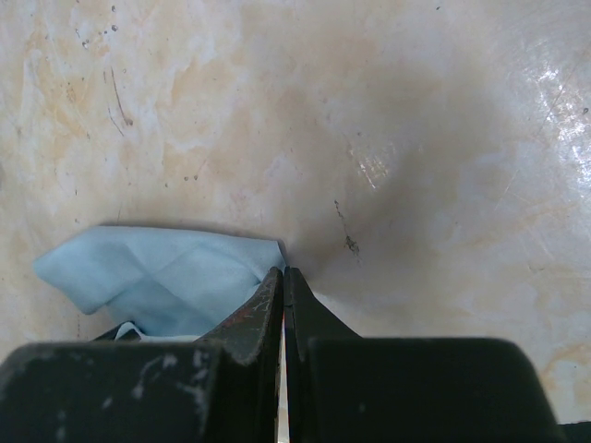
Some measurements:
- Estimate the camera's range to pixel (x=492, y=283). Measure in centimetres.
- That's 12.1 cm.
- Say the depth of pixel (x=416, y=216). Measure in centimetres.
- Maybe 12.6 cm.
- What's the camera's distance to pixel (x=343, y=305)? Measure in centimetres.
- 14.6 cm, roughly.
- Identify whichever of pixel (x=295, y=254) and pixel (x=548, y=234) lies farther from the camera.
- Pixel (x=295, y=254) is further.
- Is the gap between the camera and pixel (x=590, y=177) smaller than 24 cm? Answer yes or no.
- yes
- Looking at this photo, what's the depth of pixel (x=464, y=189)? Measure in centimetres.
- Roughly 11.8 cm from the viewpoint.
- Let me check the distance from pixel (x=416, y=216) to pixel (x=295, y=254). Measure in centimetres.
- My estimate is 5.0 cm.
